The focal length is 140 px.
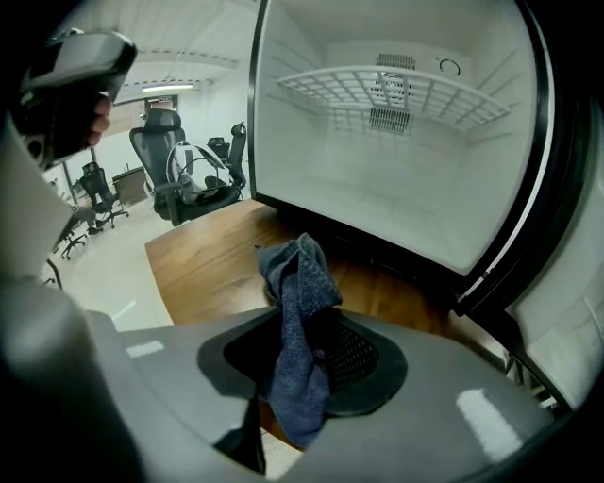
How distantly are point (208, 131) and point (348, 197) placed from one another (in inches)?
189.02

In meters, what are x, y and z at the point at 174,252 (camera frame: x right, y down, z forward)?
(-0.210, 0.022, 0.182)

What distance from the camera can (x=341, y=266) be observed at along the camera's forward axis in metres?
0.191

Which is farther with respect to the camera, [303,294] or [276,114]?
[276,114]

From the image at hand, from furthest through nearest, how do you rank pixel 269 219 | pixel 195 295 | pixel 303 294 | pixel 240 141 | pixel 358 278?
pixel 240 141
pixel 269 219
pixel 358 278
pixel 195 295
pixel 303 294

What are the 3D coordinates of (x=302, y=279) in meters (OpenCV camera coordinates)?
(-0.001, 0.025, 0.084)

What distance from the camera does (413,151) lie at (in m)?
0.241

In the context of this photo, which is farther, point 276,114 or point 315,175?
point 315,175

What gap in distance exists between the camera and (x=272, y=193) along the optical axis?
268 mm

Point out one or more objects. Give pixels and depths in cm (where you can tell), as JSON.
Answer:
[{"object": "wire shelf", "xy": [387, 90]}, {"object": "dark blue cloth", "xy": [297, 312], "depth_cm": 8.0}]

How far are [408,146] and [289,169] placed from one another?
0.913 feet

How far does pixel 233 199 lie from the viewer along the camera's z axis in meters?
1.018

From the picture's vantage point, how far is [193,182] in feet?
2.135

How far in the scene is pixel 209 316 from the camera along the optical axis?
120 millimetres

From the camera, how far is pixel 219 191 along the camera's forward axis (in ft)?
2.840

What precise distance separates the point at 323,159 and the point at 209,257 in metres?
0.368

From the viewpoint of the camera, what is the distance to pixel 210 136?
295.5 centimetres

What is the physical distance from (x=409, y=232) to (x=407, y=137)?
23.8 centimetres
